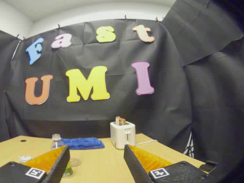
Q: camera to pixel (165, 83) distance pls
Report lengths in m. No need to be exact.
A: Maybe 0.91 m.
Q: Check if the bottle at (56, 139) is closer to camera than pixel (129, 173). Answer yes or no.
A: yes
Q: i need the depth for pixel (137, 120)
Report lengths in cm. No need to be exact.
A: Looks like 86 cm.
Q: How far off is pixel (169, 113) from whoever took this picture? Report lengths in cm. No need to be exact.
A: 85 cm or so.
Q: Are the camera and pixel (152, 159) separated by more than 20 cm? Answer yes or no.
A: no
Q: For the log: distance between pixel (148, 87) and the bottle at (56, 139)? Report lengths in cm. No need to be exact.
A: ~78 cm
